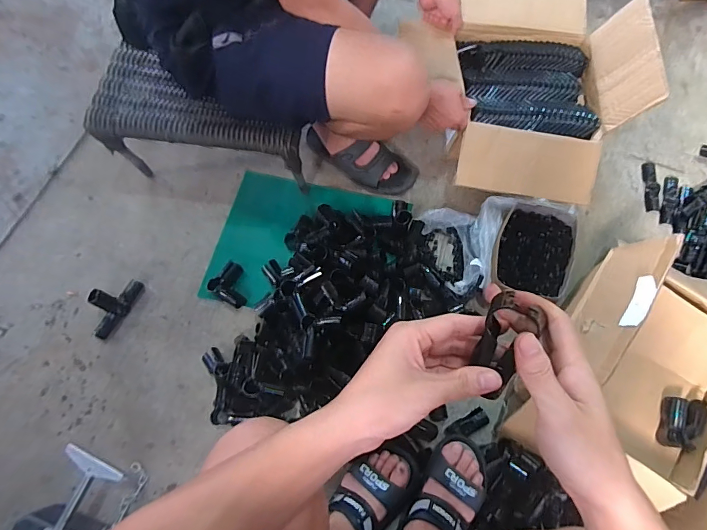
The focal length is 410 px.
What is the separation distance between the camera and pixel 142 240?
950 millimetres

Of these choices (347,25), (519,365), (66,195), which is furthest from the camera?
(66,195)

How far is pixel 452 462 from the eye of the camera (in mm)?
703

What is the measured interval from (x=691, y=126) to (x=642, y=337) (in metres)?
0.634

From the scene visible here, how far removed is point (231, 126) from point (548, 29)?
0.761m

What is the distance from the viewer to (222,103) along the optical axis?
69.5 cm

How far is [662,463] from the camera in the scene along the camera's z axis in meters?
0.665

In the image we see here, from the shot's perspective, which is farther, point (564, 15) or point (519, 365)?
point (564, 15)

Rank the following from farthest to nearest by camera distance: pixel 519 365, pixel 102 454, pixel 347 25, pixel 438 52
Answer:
pixel 438 52
pixel 102 454
pixel 347 25
pixel 519 365

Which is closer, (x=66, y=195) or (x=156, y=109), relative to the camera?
(x=156, y=109)

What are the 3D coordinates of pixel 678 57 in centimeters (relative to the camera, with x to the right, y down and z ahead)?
(87.3, -55.7, 103.5)

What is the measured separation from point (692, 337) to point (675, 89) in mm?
693

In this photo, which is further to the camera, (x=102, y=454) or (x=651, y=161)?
(x=651, y=161)

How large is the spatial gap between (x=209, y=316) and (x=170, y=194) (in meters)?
0.311

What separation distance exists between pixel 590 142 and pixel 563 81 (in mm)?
180

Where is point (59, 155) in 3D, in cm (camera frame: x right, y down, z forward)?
(-68.5, -25.8, 103.1)

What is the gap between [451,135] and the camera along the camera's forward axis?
0.959 metres

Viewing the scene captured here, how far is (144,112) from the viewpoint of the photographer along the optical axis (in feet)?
2.703

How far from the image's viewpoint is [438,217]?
90.1 cm

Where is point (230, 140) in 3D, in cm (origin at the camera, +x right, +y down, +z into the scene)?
(-23.0, -23.6, 80.3)

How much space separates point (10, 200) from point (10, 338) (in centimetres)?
32.8

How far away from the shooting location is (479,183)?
859 mm

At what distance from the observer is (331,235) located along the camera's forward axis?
859 millimetres
